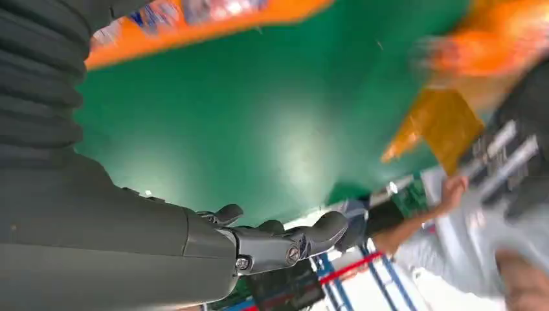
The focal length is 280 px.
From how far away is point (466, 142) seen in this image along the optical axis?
17.27 inches

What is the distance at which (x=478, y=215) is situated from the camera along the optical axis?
853 millimetres

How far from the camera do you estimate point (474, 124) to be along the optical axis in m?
0.427

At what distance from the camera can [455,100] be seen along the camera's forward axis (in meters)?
0.453

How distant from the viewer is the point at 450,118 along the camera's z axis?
461 millimetres

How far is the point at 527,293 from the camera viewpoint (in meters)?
0.705

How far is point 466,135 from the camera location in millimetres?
437

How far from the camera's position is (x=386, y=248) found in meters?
1.055
